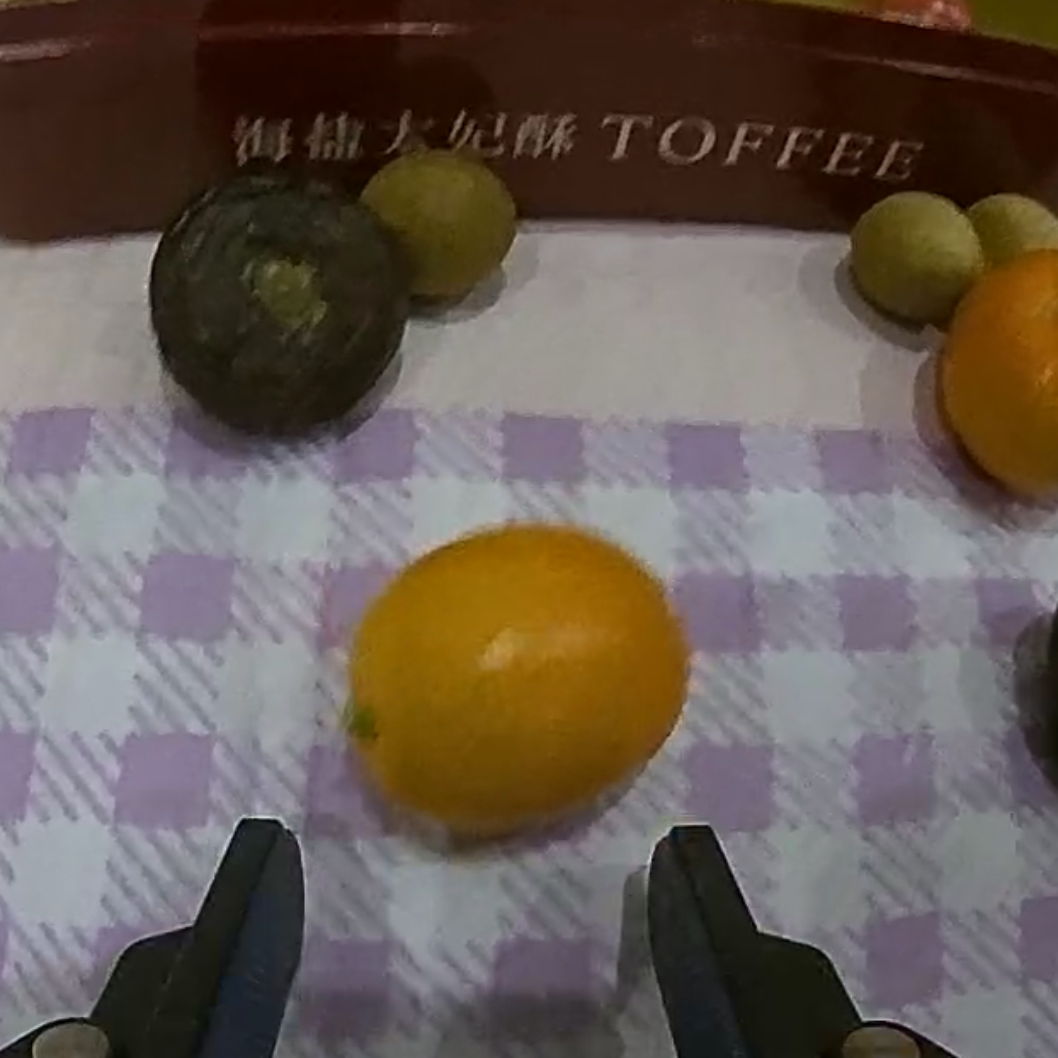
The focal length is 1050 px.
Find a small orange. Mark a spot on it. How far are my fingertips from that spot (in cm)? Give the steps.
Where the fingertips would meet: at (460, 849), depth ≈ 13.1 cm
Small orange: at (517, 677), depth ≈ 11.1 cm
Forward = object depth - fingertip depth = 11.1 - 13.1 = -2.0 cm
Right of the fingertips ≈ 0.6 cm
Down from the fingertips ≈ -2.4 cm
Total distance = √(forward² + right² + down²) = √((-2.0)² + 0.6² + (-2.4)²) = 3.2 cm
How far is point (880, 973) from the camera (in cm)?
12.8
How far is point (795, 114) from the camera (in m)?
0.16
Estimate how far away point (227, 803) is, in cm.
13.2
